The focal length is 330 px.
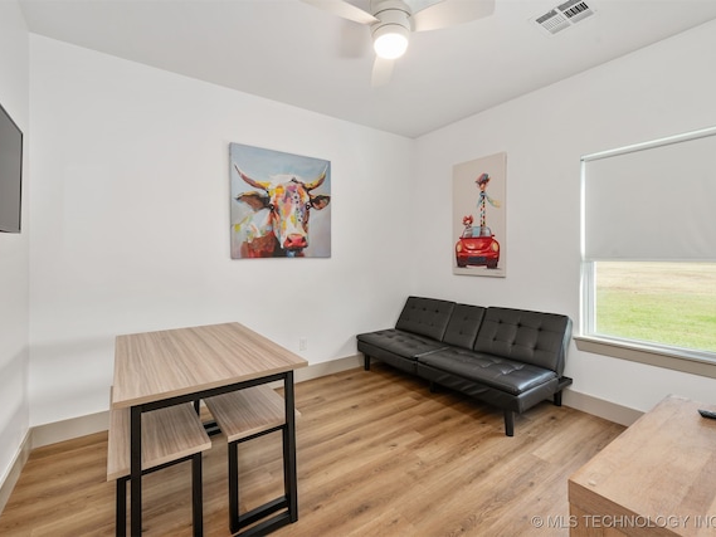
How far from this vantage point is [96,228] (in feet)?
8.05

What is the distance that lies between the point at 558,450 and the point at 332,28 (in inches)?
125

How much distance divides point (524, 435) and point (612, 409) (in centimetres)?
80

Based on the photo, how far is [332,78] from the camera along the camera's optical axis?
2819mm

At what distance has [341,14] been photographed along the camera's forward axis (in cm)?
178

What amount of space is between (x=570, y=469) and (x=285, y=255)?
8.99 feet

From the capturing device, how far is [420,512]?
1.72 meters

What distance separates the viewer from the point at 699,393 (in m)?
2.22

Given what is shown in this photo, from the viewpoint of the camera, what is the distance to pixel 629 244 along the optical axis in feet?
8.28

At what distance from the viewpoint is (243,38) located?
2.29 m

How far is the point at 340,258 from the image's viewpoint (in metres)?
3.73

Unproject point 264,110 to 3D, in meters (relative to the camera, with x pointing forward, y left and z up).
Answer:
(3.19, 0.89, 1.51)

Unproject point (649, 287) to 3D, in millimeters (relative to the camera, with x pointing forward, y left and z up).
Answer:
(2514, -2194, -142)

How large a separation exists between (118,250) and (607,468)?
3.13 metres

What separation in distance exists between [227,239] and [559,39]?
2.96 meters

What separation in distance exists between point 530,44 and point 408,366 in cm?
274

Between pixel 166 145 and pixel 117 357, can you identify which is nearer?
pixel 117 357

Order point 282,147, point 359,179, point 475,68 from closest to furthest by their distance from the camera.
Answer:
point 475,68
point 282,147
point 359,179

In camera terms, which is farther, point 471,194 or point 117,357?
point 471,194

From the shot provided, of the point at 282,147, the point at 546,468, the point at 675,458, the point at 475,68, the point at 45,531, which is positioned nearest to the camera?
the point at 675,458

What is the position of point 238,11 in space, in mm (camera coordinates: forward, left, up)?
(2032, 726, 1557)

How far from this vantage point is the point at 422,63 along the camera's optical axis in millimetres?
2576

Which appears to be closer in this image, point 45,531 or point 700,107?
point 45,531
